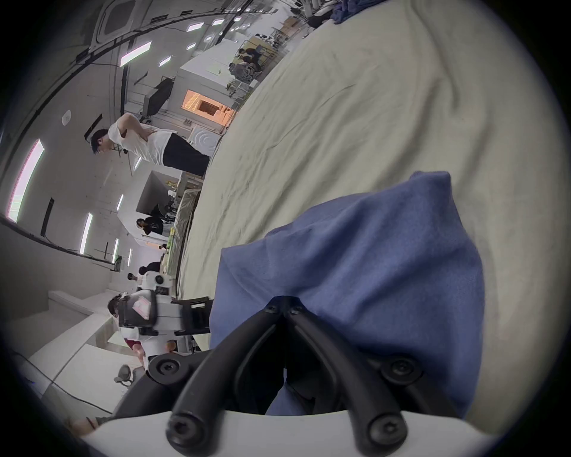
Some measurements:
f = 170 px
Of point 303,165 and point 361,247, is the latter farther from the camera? nope
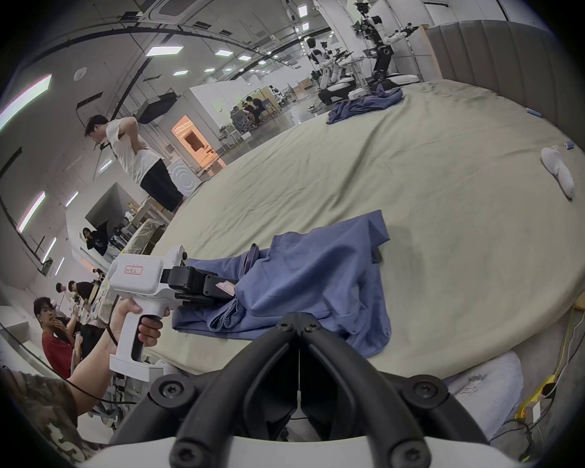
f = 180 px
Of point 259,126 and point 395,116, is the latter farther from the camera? nope
